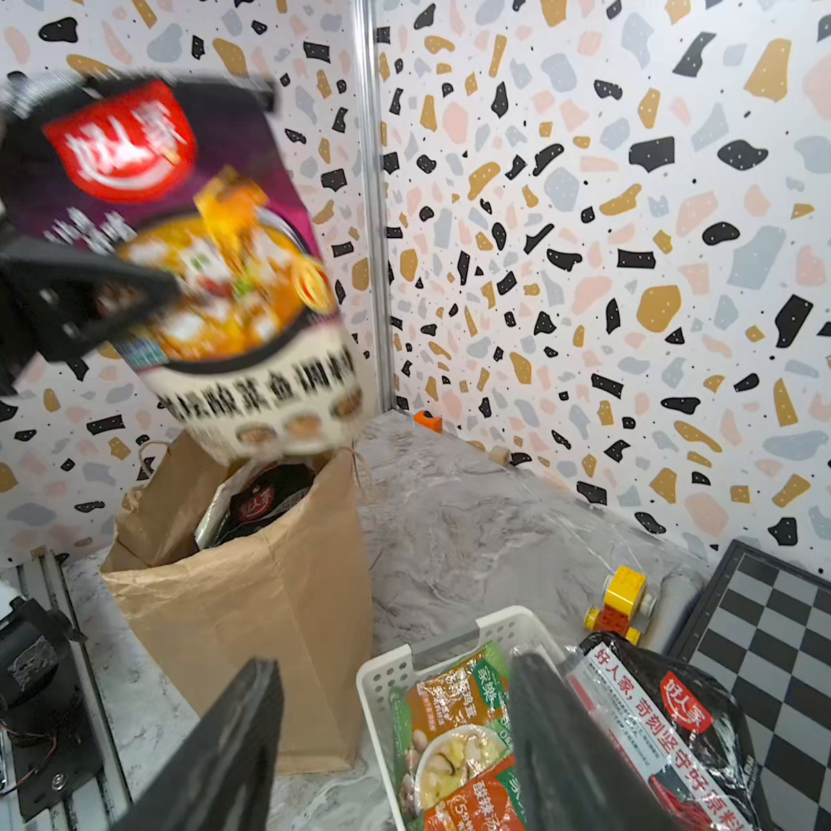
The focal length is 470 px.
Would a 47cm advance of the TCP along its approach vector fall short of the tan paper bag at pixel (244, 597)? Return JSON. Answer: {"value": false}
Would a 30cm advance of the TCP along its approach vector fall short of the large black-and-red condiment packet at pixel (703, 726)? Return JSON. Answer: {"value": false}
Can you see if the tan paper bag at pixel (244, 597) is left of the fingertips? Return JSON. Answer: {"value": true}
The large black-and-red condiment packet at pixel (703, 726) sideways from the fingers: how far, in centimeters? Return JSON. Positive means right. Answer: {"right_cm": 24.1}
